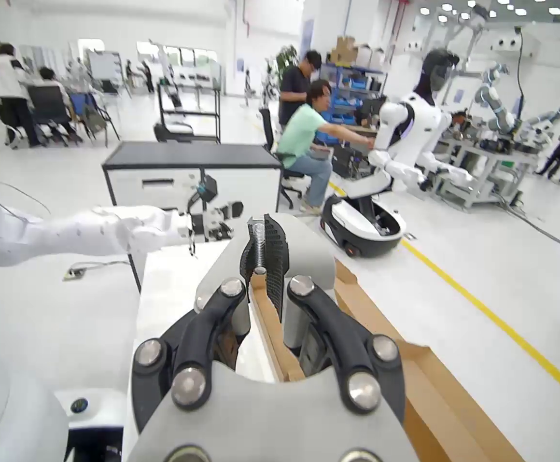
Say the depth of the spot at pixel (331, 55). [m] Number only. 2.999
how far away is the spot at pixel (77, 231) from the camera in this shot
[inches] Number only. 18.4
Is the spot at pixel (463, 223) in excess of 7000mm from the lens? No
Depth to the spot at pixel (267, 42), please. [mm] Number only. 5442
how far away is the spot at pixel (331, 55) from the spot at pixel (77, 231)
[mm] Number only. 3624
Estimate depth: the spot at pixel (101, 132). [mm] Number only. 3780
